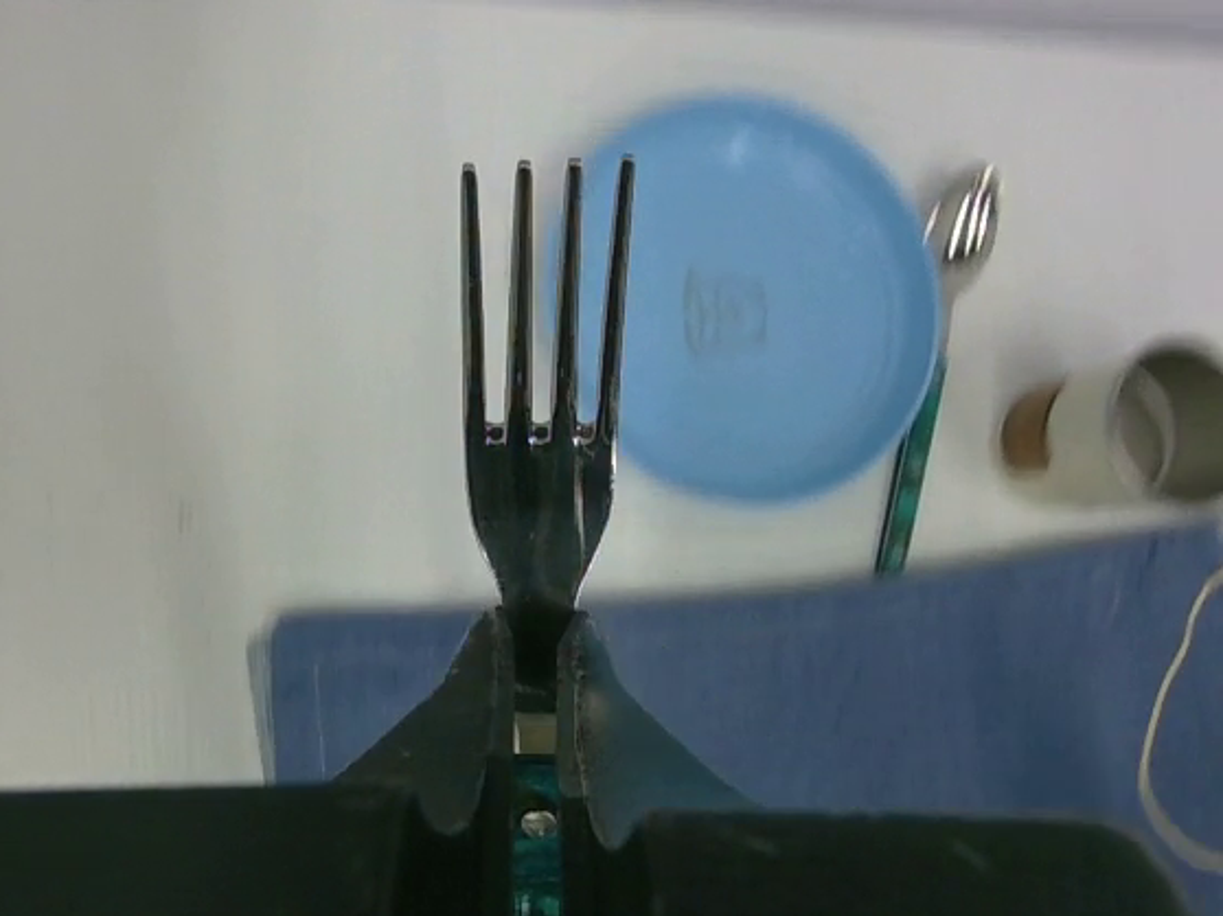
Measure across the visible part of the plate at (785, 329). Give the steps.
Real size ≈ 19.9 cm
Opposite edges: (761, 99), (761, 500)
Apparent size = 500 - 99 = 401 px
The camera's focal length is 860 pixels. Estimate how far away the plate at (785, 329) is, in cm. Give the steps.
Depth = focal length * real size / apparent size = 860 * 19.9 / 401 = 42.7 cm
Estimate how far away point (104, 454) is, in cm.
36.5
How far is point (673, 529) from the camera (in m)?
0.404
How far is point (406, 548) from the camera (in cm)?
38.4
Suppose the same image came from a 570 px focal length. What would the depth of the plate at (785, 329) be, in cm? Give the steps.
Depth = focal length * real size / apparent size = 570 * 19.9 / 401 = 28.3 cm
